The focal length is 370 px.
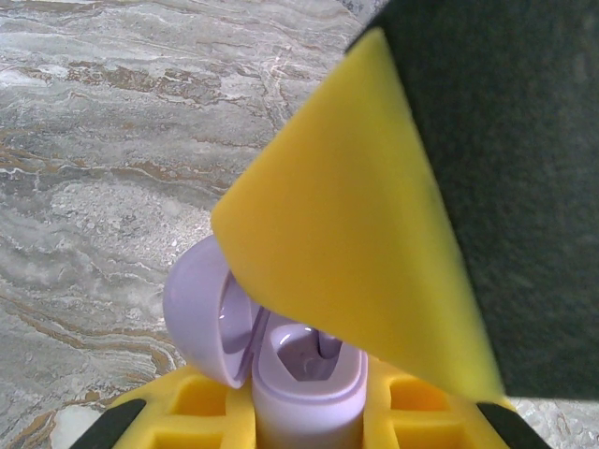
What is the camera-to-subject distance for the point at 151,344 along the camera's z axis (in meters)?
0.183

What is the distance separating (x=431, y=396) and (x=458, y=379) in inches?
1.42

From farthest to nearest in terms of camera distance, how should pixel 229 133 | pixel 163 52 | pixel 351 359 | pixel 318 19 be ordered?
pixel 318 19
pixel 163 52
pixel 229 133
pixel 351 359

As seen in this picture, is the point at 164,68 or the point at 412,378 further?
the point at 164,68

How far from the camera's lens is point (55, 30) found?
11.03 inches

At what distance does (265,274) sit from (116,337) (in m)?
0.163

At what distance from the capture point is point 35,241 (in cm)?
18.7

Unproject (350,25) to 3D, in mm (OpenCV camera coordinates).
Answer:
(72, -312, 570)

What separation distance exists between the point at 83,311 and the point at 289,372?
15.6 cm

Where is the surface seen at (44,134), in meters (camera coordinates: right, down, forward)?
(-0.160, -0.056, 0.224)

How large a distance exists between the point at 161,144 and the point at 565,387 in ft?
0.886

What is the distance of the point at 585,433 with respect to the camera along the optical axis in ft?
0.931

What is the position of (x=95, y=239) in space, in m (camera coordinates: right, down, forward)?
(-0.115, 0.008, 0.201)

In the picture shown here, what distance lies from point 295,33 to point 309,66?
71mm

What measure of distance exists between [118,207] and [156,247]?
0.113ft

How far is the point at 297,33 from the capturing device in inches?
18.41

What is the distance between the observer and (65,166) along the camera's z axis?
0.716 feet

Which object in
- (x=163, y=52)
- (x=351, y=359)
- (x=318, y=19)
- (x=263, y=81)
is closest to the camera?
(x=351, y=359)

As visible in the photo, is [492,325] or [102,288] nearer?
[492,325]

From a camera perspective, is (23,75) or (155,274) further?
(23,75)

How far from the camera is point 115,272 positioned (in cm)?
19.6

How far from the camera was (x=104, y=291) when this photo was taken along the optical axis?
188mm

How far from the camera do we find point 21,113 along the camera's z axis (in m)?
0.225
